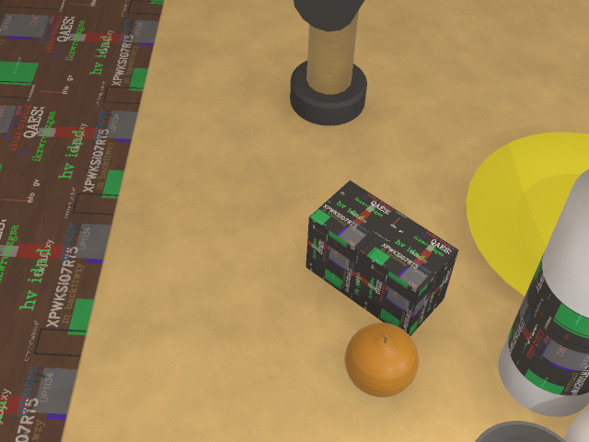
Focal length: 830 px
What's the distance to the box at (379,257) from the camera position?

It's about 73.5 cm away.

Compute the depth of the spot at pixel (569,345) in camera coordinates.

Roughly 64.6 cm.

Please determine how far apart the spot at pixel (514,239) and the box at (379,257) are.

18.5 cm or so.

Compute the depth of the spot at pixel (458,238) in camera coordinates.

About 85.3 cm.

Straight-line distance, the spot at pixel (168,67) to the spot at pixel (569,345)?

It's about 58.4 cm.

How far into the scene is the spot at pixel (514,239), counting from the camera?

It's roughly 84.5 cm from the lens.

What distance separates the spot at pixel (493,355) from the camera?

The camera is 76.8 cm from the spot at pixel (493,355).

